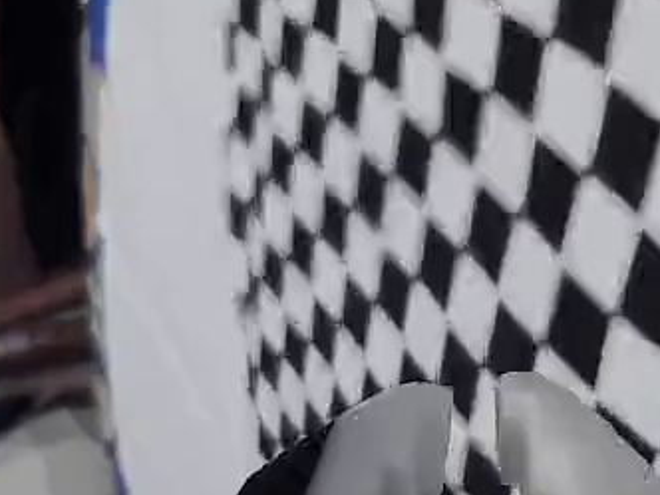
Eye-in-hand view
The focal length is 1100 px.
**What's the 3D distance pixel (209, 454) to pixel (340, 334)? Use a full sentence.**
The actual distance between pixel (209, 454) and pixel (340, 334) is close to 0.204 m.

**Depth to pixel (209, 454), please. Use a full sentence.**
In this image, the depth of pixel (209, 454) is roughly 0.519 m.

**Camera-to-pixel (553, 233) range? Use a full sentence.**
The distance between the lens and pixel (553, 233) is 0.223 m.

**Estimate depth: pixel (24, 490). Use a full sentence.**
The depth of pixel (24, 490) is 1.317 m.

